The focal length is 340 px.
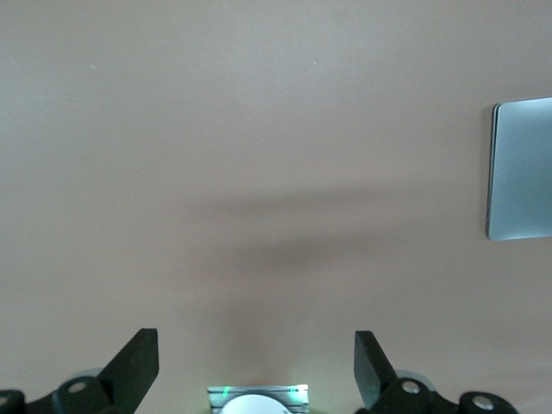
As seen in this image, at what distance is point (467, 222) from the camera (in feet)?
1.736

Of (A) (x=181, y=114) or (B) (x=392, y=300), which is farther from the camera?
(B) (x=392, y=300)

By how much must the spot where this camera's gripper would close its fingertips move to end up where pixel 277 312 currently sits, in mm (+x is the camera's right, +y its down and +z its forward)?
(8, 119, 431)

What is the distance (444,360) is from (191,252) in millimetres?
494

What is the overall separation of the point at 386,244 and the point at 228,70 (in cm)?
36.6

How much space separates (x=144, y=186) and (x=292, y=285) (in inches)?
11.71

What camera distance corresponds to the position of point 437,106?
1.585ft

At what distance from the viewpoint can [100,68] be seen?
19.51 inches

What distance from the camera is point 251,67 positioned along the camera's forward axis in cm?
48.3

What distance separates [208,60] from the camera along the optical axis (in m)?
0.484

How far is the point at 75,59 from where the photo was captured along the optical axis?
0.494 meters

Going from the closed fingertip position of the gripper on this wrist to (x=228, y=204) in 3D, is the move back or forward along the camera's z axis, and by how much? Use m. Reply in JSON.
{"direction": "forward", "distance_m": 0.380}

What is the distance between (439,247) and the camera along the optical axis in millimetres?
543

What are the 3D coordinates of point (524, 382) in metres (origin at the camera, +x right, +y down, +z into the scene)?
(0.446, 0.311, 0.602)

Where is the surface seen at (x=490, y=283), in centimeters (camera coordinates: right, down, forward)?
(35.5, 12.2, 55.5)

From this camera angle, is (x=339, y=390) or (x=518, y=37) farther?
(x=339, y=390)

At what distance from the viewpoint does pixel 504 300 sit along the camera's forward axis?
562mm

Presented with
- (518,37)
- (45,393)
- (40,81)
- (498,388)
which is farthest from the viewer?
(45,393)

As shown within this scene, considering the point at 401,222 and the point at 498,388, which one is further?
the point at 498,388

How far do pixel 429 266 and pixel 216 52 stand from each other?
0.475 meters

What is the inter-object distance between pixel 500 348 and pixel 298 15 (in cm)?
64.4

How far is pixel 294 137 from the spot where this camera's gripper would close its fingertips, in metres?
0.386

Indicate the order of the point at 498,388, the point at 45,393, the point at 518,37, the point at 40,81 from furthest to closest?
the point at 45,393 → the point at 498,388 → the point at 40,81 → the point at 518,37

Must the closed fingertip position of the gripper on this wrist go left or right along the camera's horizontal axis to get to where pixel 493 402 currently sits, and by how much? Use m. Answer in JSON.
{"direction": "right", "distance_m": 0.071}

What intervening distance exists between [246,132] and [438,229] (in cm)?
34.2

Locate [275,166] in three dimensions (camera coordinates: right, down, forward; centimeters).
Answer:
(-0.5, -7.0, 52.2)

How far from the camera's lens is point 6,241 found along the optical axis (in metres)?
0.589
